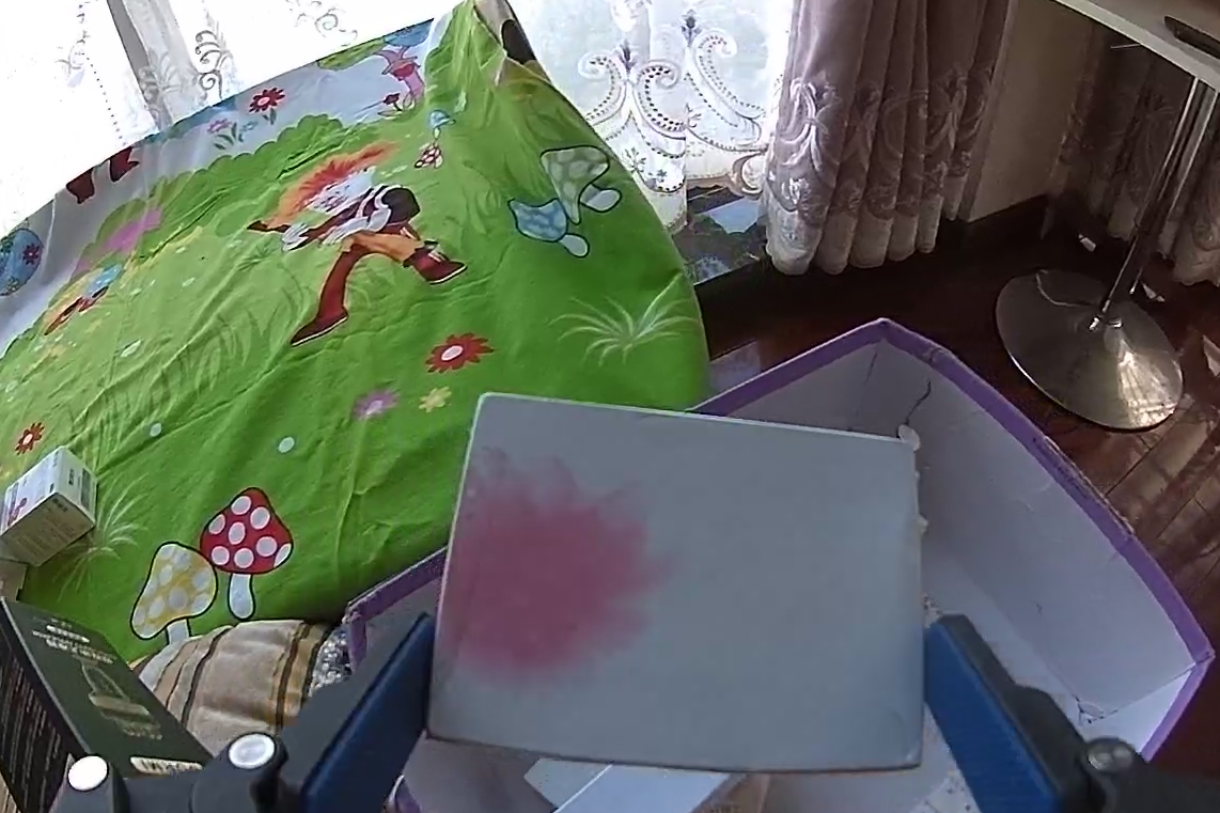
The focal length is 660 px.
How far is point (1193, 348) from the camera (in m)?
1.21
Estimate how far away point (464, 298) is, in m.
0.36
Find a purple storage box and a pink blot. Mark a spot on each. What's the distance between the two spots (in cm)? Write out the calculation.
Purple storage box: at (1145, 582), depth ≈ 24.0 cm
Pink blot: at (553, 575), depth ≈ 11.0 cm
Difference in the image plane ≈ 23.6 cm
Depth difference = 24.0 − 11.0 = 13.0 cm
Straight-line distance = √(difference in the image plane² + depth difference²) = √(23.6² + 13.0²) = 26.9 cm
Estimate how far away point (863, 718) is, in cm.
10.4
